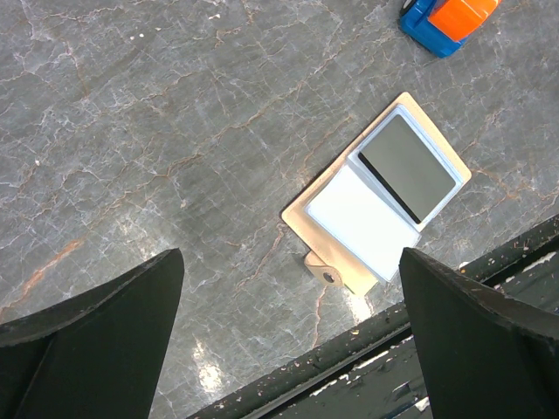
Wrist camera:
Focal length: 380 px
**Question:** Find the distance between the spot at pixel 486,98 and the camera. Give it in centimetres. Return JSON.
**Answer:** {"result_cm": 35.3}

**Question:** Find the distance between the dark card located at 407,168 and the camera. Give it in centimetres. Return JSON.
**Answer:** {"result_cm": 32.7}

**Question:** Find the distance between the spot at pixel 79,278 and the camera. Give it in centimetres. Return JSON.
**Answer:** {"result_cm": 28.9}

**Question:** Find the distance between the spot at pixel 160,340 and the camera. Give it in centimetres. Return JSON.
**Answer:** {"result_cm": 12.5}

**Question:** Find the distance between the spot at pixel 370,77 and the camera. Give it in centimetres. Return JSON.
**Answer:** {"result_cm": 32.9}

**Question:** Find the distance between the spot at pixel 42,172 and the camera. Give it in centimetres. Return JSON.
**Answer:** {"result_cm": 28.1}

